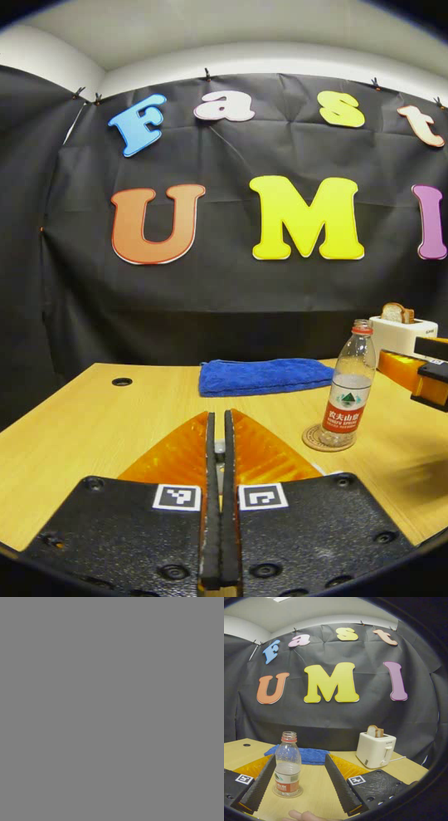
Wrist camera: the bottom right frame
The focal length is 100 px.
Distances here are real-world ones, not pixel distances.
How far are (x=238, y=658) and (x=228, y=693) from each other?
2.046 feet

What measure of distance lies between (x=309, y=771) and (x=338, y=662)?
2.524 feet

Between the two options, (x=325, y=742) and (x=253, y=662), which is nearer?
(x=325, y=742)

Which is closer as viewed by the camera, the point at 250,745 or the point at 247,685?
the point at 250,745

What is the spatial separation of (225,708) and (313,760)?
1060 mm

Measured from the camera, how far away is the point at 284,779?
0.144 meters

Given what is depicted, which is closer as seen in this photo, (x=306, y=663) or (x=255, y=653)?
(x=306, y=663)

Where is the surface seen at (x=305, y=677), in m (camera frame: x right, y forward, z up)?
(-0.212, 0.699, 0.266)

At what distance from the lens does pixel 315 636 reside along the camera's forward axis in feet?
2.572

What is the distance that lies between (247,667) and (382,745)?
1657 millimetres

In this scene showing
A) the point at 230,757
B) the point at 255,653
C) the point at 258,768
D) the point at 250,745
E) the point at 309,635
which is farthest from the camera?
the point at 255,653

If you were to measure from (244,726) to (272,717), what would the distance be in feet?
1.478

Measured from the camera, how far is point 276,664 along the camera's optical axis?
2.597 feet

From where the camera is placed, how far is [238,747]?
14.09 inches

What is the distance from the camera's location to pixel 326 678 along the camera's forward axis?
0.665 m

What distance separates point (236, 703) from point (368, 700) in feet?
4.240

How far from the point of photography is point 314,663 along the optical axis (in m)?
0.708

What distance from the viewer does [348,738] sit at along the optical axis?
23.88 inches

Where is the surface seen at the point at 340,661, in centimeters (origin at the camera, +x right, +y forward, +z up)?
(5.7, 67.6, 38.5)

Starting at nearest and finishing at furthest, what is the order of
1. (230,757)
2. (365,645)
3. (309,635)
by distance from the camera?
(230,757) < (365,645) < (309,635)

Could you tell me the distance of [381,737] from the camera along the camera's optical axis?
41.1 centimetres

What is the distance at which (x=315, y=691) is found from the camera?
0.664 metres

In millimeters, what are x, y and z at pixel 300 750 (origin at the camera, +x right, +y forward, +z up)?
(-180, 492, -265)
